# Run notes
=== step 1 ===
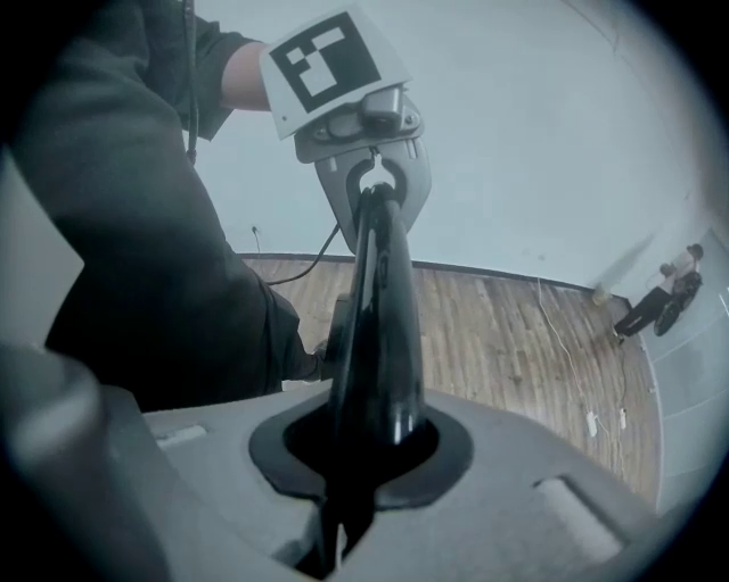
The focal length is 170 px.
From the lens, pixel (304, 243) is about 1.29 meters away.
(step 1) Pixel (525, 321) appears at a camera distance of 1.08 meters.
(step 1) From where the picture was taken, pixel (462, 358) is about 0.94 meters away.
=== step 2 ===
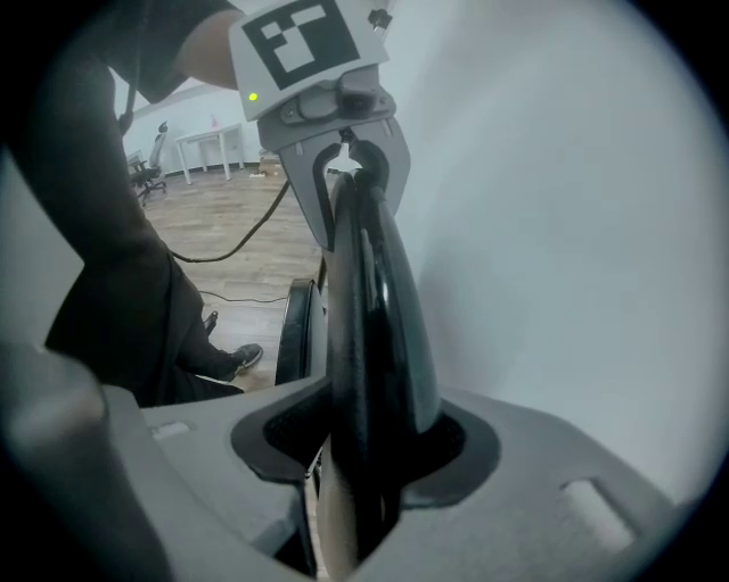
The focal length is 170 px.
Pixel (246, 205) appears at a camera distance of 1.90 meters.
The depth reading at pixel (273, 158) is 2.64 meters.
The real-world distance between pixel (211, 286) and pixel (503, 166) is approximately 1.65 meters.
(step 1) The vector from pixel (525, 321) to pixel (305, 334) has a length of 1.65 meters.
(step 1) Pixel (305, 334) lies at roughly 1.04 meters from the camera.
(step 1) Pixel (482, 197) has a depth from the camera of 0.83 meters.
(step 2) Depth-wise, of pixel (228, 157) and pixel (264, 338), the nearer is pixel (264, 338).
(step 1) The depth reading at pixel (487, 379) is 0.86 meters.
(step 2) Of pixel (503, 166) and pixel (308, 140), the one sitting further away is pixel (503, 166).
